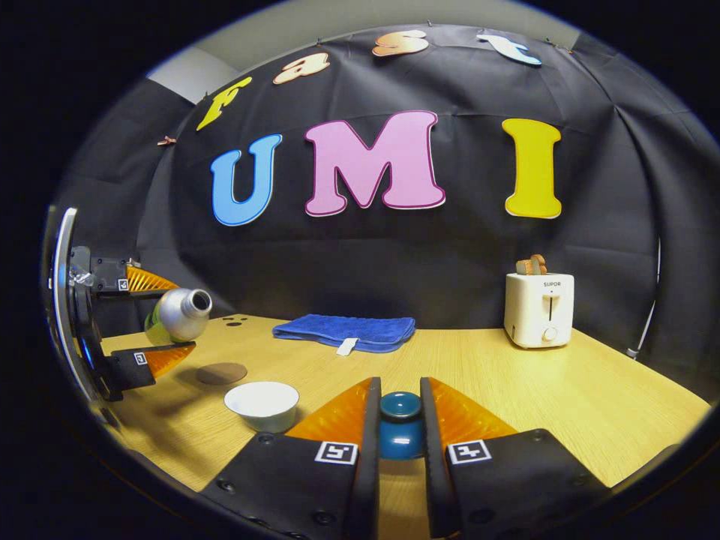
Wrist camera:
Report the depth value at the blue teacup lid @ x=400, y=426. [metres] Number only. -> 0.092
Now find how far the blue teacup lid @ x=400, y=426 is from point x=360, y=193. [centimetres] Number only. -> 62.3
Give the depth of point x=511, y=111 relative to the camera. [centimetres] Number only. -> 40.8
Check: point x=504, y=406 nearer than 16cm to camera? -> no
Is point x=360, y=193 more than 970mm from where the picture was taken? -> no
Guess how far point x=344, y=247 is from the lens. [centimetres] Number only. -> 68.0
